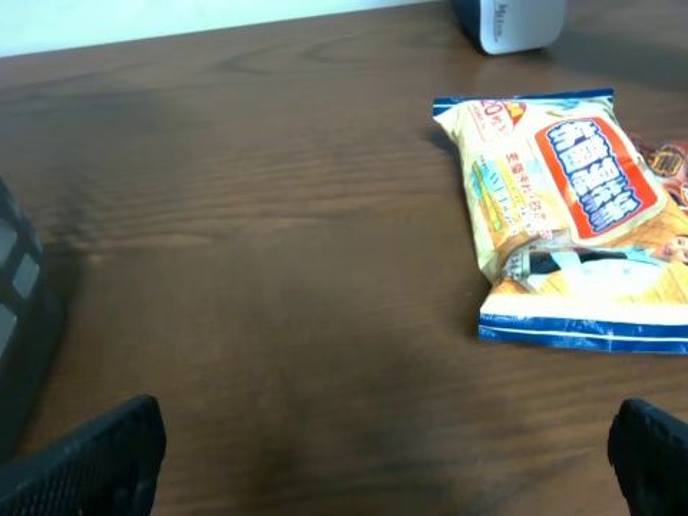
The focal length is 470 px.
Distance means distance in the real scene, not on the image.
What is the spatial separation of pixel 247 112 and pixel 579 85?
0.30 metres

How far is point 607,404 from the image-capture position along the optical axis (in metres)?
0.21

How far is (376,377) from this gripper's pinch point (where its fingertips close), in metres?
0.14

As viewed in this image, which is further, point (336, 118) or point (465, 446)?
point (336, 118)

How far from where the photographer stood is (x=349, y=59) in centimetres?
46.7

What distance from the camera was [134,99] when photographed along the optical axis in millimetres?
446

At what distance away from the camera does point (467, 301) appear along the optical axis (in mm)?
261

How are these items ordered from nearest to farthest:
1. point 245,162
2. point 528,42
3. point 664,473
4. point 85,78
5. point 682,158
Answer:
point 664,473 → point 682,158 → point 245,162 → point 528,42 → point 85,78

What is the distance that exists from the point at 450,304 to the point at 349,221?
0.304 ft

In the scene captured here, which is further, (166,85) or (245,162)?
(166,85)

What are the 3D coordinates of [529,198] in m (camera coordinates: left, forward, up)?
(-0.107, 0.260, 0.034)

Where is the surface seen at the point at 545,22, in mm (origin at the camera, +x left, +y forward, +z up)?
(-193, 428, 226)

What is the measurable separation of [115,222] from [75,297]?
6.3cm

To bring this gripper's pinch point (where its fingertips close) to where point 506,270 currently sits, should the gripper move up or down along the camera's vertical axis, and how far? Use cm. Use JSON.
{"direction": "up", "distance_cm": 2.8}

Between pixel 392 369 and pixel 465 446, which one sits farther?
pixel 392 369

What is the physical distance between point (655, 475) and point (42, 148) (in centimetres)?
46.4

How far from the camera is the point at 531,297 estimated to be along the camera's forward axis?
204 millimetres

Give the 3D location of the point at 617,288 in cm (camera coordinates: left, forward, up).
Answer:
(-12.2, 19.8, -1.4)

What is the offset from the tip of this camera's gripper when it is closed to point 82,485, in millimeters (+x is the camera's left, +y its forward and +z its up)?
(49, -18, -2)

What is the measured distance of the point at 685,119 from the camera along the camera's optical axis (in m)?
0.36

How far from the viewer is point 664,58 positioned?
0.42 m

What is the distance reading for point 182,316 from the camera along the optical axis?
275mm

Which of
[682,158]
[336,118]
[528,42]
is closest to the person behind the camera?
[682,158]

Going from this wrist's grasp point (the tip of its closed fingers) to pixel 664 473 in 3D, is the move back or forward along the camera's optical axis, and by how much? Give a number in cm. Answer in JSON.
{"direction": "back", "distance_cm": 2.1}

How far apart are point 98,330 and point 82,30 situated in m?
0.41

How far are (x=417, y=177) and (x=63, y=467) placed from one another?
29.6 centimetres

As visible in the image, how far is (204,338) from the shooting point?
10.34 inches
